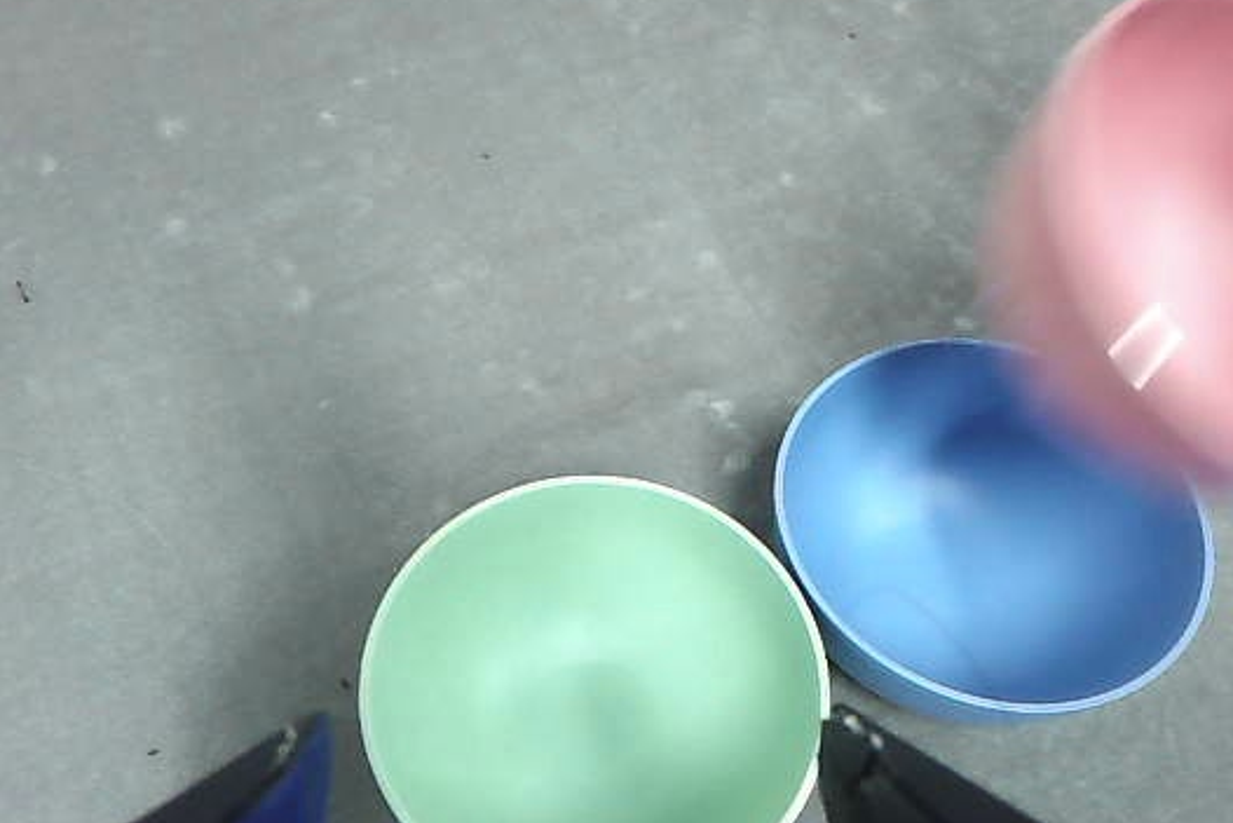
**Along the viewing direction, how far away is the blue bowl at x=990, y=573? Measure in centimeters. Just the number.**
42.5

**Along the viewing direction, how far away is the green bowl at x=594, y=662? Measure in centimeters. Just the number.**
41.0

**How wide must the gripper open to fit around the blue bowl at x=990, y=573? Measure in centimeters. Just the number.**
14.5

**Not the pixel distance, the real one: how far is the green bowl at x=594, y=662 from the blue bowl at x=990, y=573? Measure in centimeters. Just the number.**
16.2

